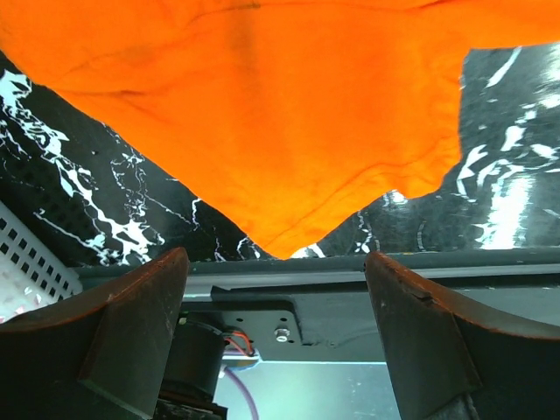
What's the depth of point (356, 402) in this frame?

Roughly 42.5cm.

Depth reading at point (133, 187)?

Roughly 22.4cm.

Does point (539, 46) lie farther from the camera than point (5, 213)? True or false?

False.

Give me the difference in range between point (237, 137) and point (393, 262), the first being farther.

Roughly 5.9cm.

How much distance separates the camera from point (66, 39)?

Roughly 15.0cm.

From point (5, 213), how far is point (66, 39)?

Roughly 15.3cm.

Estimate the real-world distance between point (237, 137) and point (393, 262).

Roughly 10.7cm.

